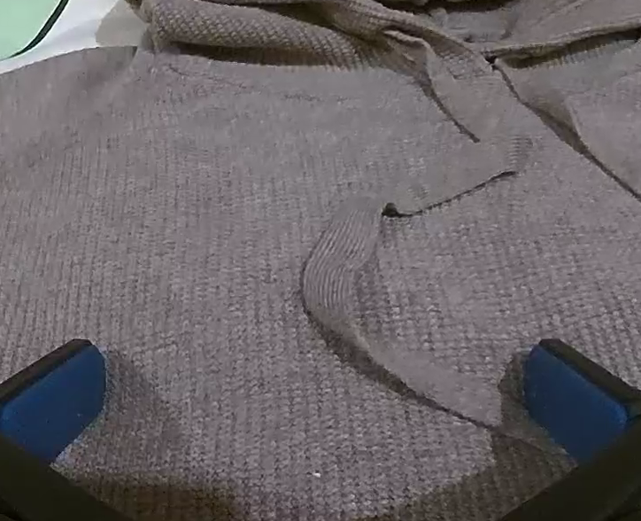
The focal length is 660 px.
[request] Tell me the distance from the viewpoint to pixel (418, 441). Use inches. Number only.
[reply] 4.7
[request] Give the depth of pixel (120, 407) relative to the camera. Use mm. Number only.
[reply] 124
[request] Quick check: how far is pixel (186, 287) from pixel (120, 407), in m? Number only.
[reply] 0.034
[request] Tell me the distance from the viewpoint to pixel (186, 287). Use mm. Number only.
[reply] 147
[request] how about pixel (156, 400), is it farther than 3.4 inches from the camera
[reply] yes
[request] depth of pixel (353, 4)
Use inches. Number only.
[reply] 8.7
